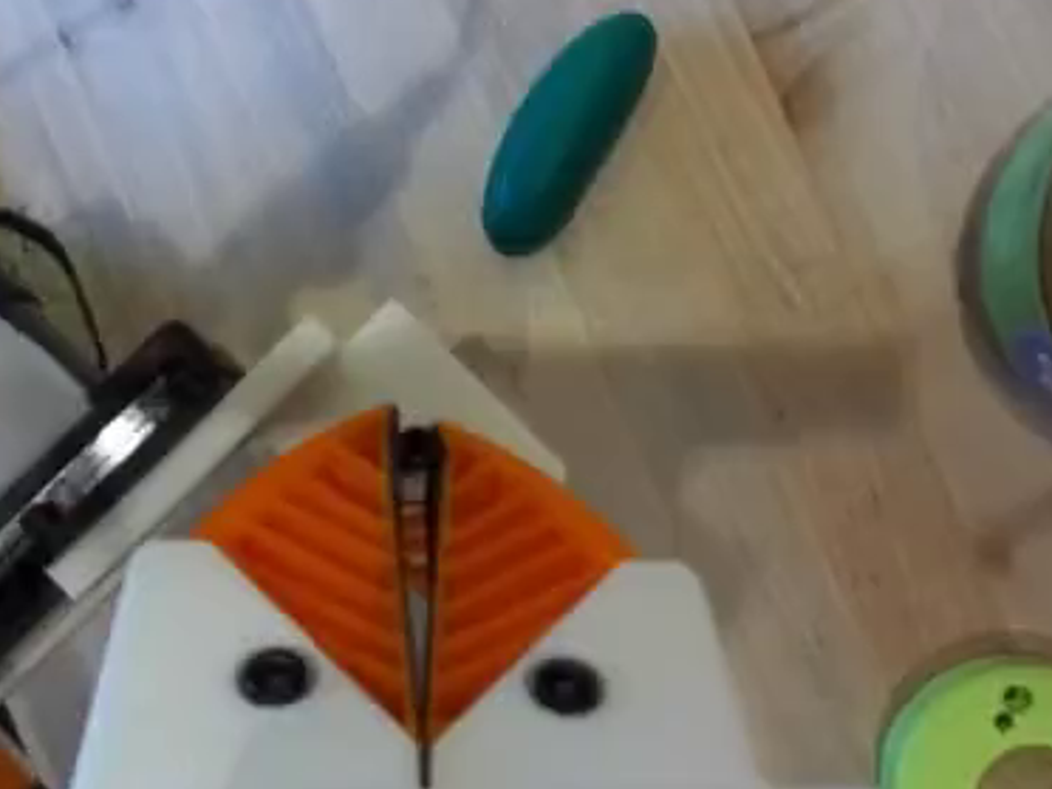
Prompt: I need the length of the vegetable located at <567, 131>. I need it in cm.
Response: 8.9 cm

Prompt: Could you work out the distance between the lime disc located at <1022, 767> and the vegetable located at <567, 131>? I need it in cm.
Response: 27.1 cm

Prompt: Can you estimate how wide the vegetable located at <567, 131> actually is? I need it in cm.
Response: 3.5 cm

